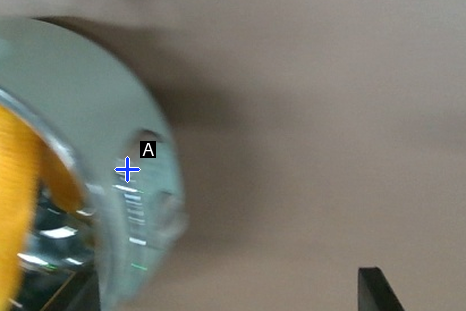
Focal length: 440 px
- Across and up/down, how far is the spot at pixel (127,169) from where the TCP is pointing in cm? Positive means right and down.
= -7.5, -0.9
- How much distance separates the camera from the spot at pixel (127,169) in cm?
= 28.7
